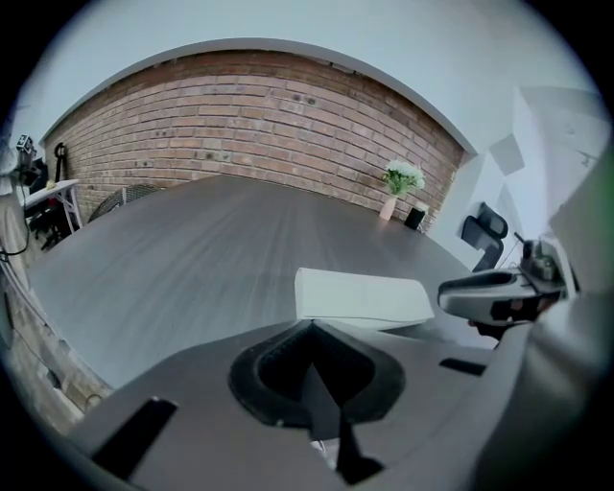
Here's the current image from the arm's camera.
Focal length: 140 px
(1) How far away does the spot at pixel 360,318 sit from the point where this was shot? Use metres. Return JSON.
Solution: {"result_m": 0.122}
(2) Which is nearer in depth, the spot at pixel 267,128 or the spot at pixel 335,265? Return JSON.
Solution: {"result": "spot at pixel 335,265"}
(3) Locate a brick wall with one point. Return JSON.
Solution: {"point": [241, 125]}
